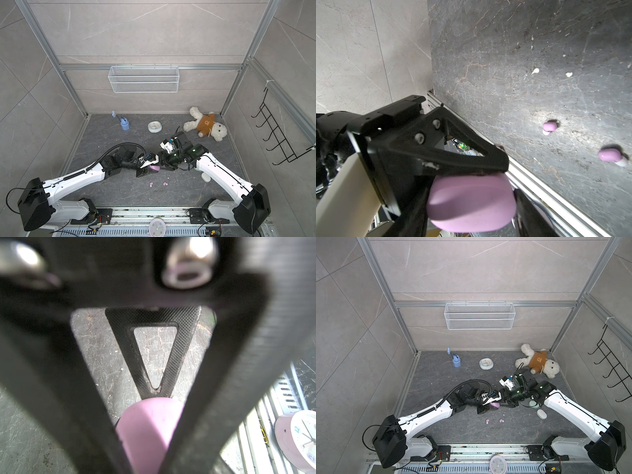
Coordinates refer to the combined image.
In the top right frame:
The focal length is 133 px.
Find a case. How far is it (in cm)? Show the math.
Location: (472, 203)
Endpoints: (427, 205), (515, 201)
Span in pixels = √((515 - 427)² + (205 - 201)²) = 88 px
Real span ≈ 5.5 cm
Distance from the camera = focal length × real span / span in pixels = 133 × 5.5 / 88 = 8.3 cm
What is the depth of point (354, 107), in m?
0.556
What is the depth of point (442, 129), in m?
0.113
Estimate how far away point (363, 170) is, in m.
0.097
